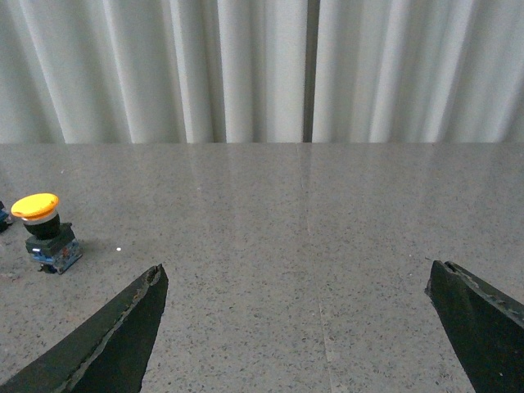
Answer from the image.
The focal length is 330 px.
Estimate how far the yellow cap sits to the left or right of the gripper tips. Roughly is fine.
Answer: left 0.22 meters
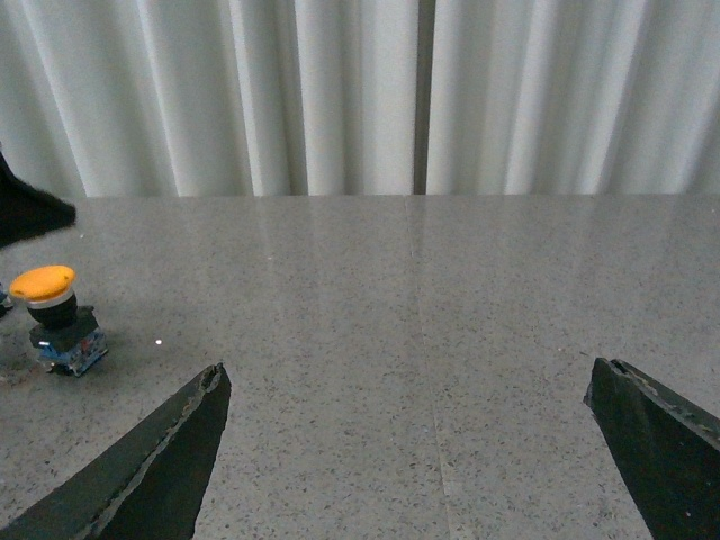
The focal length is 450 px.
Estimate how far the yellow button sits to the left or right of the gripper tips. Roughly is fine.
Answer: left 0.23 meters
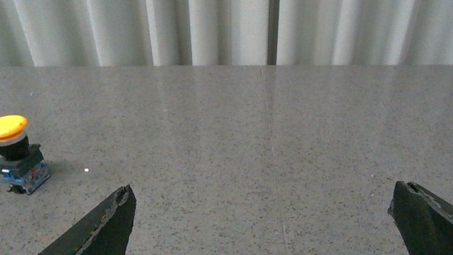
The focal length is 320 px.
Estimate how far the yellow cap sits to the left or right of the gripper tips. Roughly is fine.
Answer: left 0.22 meters
